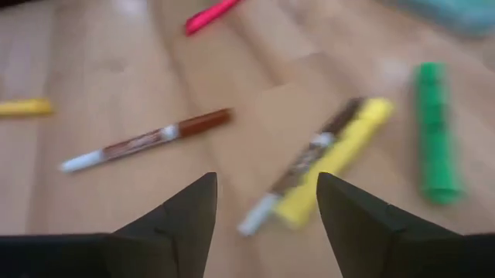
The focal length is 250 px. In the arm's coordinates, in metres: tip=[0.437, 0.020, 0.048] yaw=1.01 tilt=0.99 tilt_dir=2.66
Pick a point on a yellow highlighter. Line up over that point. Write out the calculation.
Yellow highlighter: at (295, 208)
Where the gripper would land: (272, 225)
Gap right in the image ≈ 0.014 m
Gap up in the image ≈ 0.006 m
Image right, in the arm's axes = (cos(yaw), sin(yaw)) = (cos(1.01), sin(1.01)) = (0.532, 0.847)
Image up, in the arm's axes = (-sin(yaw), cos(yaw)) = (-0.847, 0.532)
Move = gap right × image right + gap up × image up = 0.014 × (0.532, 0.847) + 0.006 × (-0.847, 0.532) = (0.002, 0.015) m
Goal = tip + move = (0.437, 0.020) + (0.002, 0.015) = (0.439, 0.035) m
Distance to move = √(0.002² + 0.015²) = 0.015 m
Lined up before moving (within 0.02 m)? 0.015 < 0.02, so yes
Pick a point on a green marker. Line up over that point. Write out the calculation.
Green marker: at (442, 190)
Where the gripper would land: (272, 225)
Gap right in the image ≈ 0.101 m
Gap up in the image ≈ 0.014 m
Image right, in the arm's axes = (cos(yaw), sin(yaw)) = (cos(1.01), sin(1.01)) = (0.532, 0.847)
Image up, in the arm's axes = (-sin(yaw), cos(yaw)) = (-0.847, 0.532)
Move = gap right × image right + gap up × image up = 0.101 × (0.532, 0.847) + 0.014 × (-0.847, 0.532) = (0.042, 0.093) m
Goal = tip + move = (0.437, 0.020) + (0.042, 0.093) = (0.479, 0.113) m
Distance to move = √(0.042² + 0.093²) = 0.102 m
Lined up before moving (within 0.02 m)? 0.102 ≥ 0.02, so no
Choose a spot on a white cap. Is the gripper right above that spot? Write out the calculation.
White cap: at (91, 158)
Where the gripper would land: (272, 225)
Gap right in the image ≈ -0.135 m
Gap up in the image ≈ 0.051 m
Image right, in the arm's axes = (cos(yaw), sin(yaw)) = (cos(1.01), sin(1.01)) = (0.532, 0.847)
Image up, in the arm's axes = (-sin(yaw), cos(yaw)) = (-0.847, 0.532)
Move = gap right × image right + gap up × image up = -0.135 × (0.532, 0.847) + 0.051 × (-0.847, 0.532) = (-0.115, -0.087) m
Goal = tip + move = (0.437, 0.020) + (-0.115, -0.087) = (0.322, -0.067) m
Distance to move = √((-0.115)² + (-0.087)²) = 0.144 m
Lined up (within 0.02 m)? 0.144 ≥ 0.02, so no
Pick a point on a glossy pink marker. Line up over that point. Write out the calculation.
Glossy pink marker: at (205, 16)
Where the gripper would land: (272, 225)
Gap right in the image ≈ -0.064 m
Gap up in the image ≈ 0.234 m
Image right, in the arm's axes = (cos(yaw), sin(yaw)) = (cos(1.01), sin(1.01)) = (0.532, 0.847)
Image up, in the arm's axes = (-sin(yaw), cos(yaw)) = (-0.847, 0.532)
Move = gap right × image right + gap up × image up = -0.064 × (0.532, 0.847) + 0.234 × (-0.847, 0.532) = (-0.232, 0.070) m
Goal = tip + move = (0.437, 0.020) + (-0.232, 0.070) = (0.205, 0.090) m
Distance to move = √((-0.232)² + 0.070²) = 0.242 m
Lined up before moving (within 0.02 m)? 0.242 ≥ 0.02, so no
